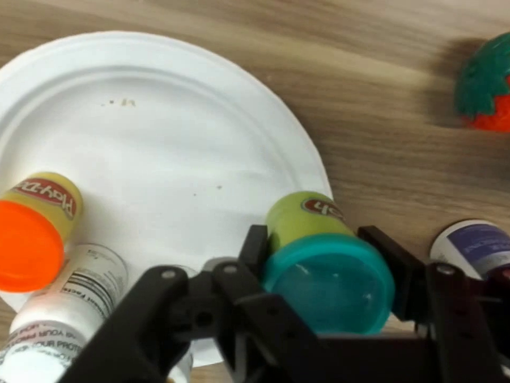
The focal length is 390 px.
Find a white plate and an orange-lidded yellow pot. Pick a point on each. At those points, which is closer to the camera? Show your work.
White plate: pixel (139, 138), depth: about 22.1 cm
Orange-lidded yellow pot: pixel (18, 234), depth: about 19.0 cm
Comparison: 19.0 < 22.1
Closer to the camera: orange-lidded yellow pot
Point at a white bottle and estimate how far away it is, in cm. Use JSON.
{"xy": [67, 311], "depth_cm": 19.9}
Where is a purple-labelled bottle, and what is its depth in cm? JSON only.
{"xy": [479, 249], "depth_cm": 21.3}
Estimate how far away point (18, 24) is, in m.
0.197
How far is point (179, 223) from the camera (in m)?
0.244
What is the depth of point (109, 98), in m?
0.209
